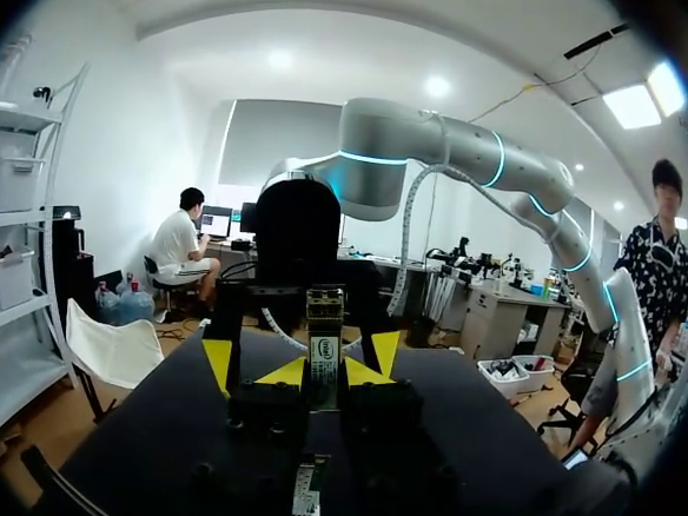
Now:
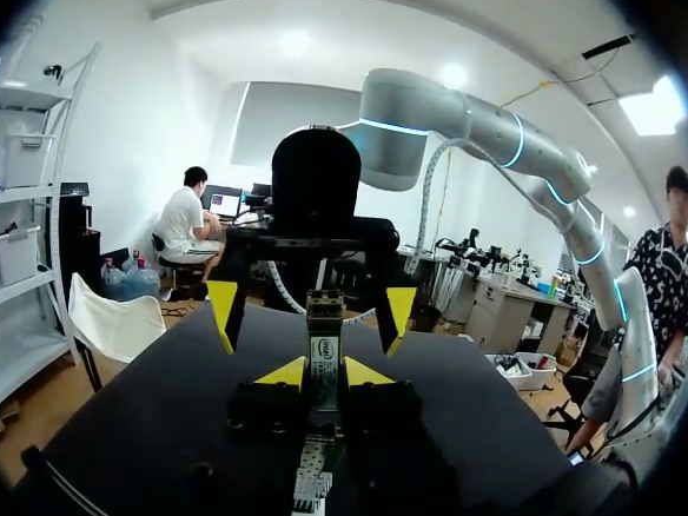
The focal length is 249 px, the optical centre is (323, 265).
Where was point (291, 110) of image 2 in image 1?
[278, 128]
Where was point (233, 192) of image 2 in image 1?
[223, 212]
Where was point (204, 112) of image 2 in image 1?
[192, 132]
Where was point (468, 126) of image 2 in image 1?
[447, 151]
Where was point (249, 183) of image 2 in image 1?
[238, 202]
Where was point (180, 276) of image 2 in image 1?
[174, 297]
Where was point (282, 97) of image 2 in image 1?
[268, 115]
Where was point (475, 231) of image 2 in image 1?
[465, 239]
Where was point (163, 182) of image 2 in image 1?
[154, 204]
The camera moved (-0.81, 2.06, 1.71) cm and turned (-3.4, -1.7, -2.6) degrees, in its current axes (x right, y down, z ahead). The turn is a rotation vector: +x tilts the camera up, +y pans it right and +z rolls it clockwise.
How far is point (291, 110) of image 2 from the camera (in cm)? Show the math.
In image 1: (278, 128)
Lens distortion: too large to triangulate
Depth ≈ 259.4 cm
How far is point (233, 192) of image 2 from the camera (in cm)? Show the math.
In image 1: (223, 212)
Lens distortion: too large to triangulate
Depth ≈ 263.5 cm
